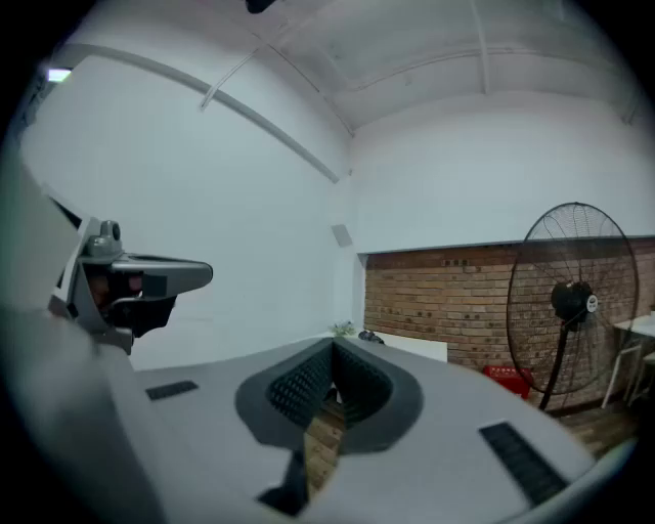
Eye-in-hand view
How far does the spot at (x=264, y=227) sit from the umbrella at pixel (x=370, y=337), in cm? Just the number. Answer: 94
Which one is closer up, the umbrella at pixel (x=370, y=337) or the spot at (x=373, y=177)? Answer: umbrella at pixel (x=370, y=337)
Tell me the distance from the camera to the spot at (x=335, y=217). (Unit: cm) Just the number. Answer: 136
how far apart the spot at (x=354, y=197) and the spot at (x=421, y=316)
(Unit: cm) Just the number. Answer: 125
